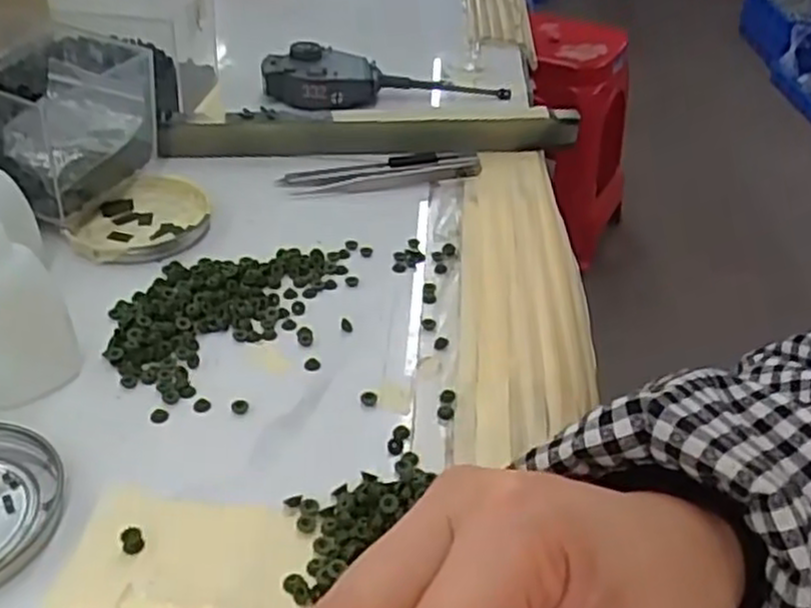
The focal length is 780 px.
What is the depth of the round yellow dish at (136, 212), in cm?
44.6
